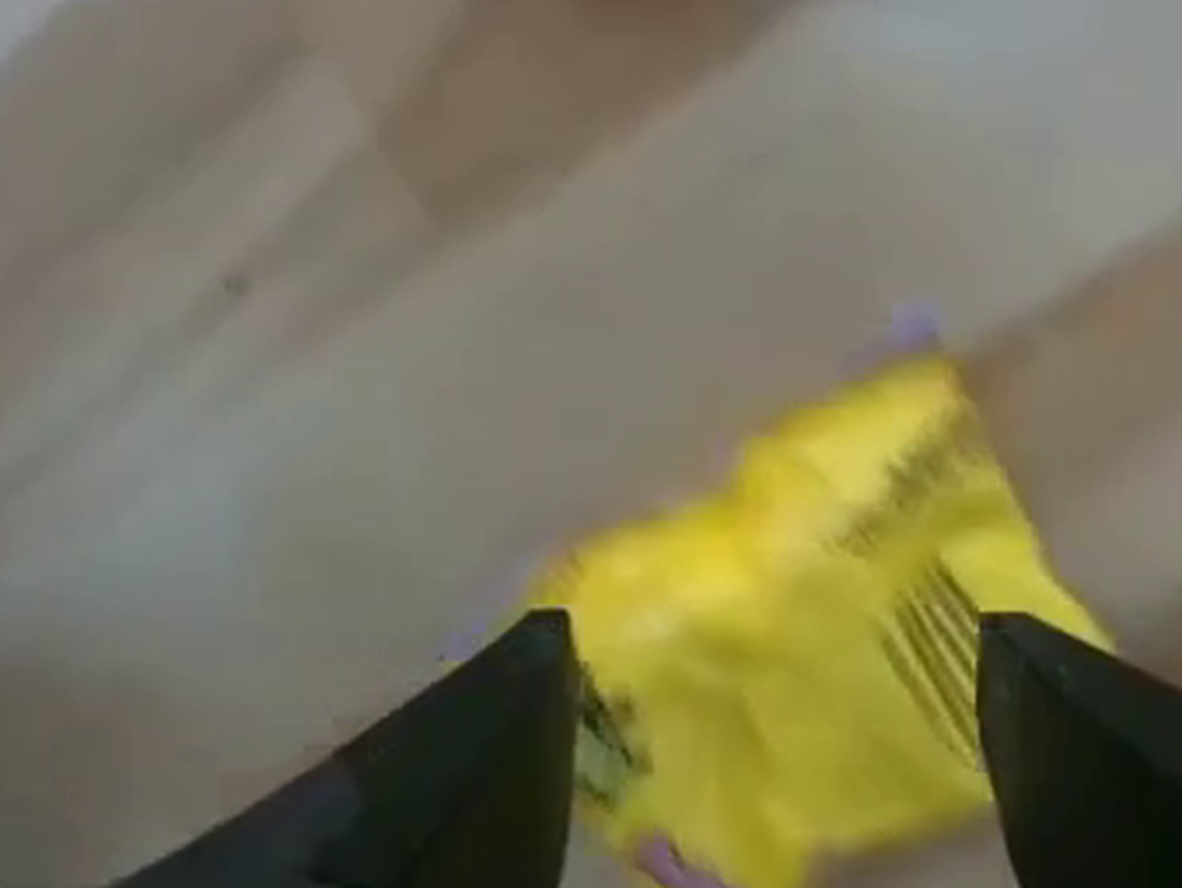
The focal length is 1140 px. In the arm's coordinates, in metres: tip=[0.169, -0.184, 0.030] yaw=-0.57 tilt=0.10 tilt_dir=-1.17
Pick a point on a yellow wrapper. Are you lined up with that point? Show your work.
Yellow wrapper: pixel (792, 700)
Spot straight below the gripper: (747, 537)
Error right in the picture ≈ 0.005 m
Error up in the picture ≈ -0.021 m
Picture right, in the arm's axes = (cos(yaw), sin(yaw)) = (cos(-0.57), sin(-0.57)) = (0.842, -0.540)
Picture up, in the arm's axes = (-sin(yaw), cos(yaw)) = (0.540, 0.842)
Move = error right × picture right + error up × picture up = 0.005 × (0.842, -0.540) + (-0.021) × (0.540, 0.842) = (-0.007, -0.020) m
Goal = tip + move = (0.169, -0.184) + (-0.007, -0.020) = (0.162, -0.204) m
Distance to move = √((-0.007)² + (-0.020)²) = 0.021 m
Lined up (within 0.02 m)? 0.021 ≥ 0.02, so no
